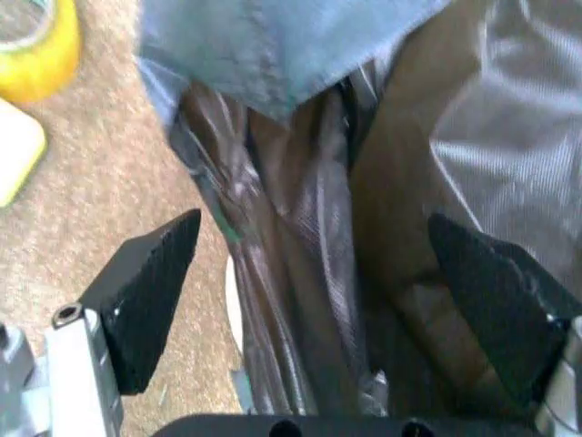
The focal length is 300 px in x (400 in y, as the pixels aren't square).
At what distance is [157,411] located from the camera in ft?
1.017

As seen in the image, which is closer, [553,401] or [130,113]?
[553,401]

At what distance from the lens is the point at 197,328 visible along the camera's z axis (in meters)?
0.343

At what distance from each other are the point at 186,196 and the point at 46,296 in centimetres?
15.8

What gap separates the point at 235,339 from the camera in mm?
357

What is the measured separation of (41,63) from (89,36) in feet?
0.240

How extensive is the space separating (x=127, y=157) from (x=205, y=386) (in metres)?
0.219

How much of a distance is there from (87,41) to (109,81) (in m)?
0.042

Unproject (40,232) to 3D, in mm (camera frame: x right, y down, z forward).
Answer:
(-253, 8, 295)

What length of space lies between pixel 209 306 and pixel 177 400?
0.082 meters

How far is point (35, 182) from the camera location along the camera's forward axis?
0.300m

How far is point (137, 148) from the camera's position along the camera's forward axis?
13.76 inches

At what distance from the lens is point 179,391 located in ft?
1.060

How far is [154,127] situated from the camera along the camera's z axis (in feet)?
1.184

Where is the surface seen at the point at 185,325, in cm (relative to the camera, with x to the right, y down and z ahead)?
(-11.9, 9.0, 33.9)

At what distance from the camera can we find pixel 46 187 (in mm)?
304

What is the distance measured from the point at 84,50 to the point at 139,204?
151 mm

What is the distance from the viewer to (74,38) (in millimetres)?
310

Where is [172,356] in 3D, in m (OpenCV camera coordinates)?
(-0.130, 0.113, 0.326)

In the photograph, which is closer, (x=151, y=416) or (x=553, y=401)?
(x=553, y=401)
